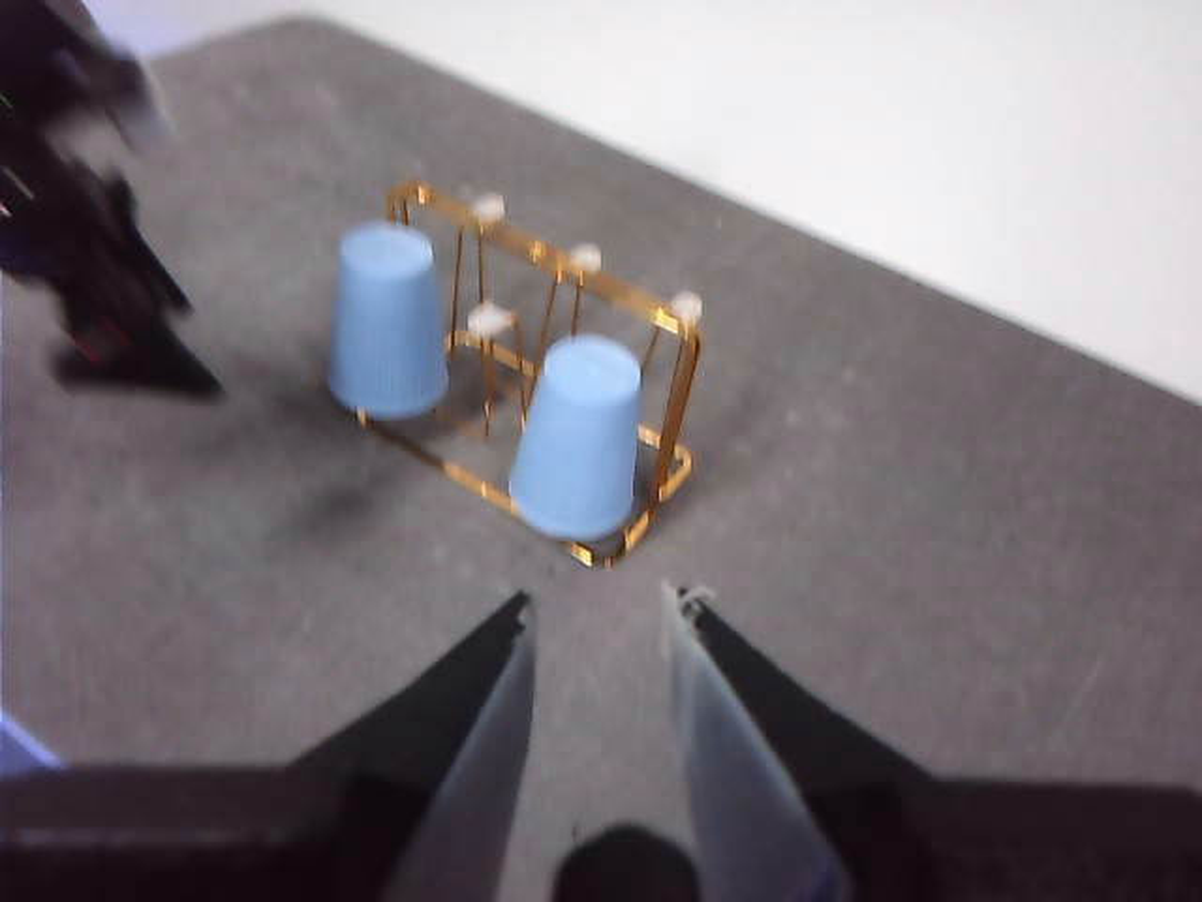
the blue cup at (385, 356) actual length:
13 cm
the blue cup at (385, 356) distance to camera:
53 cm
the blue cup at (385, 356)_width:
6 cm
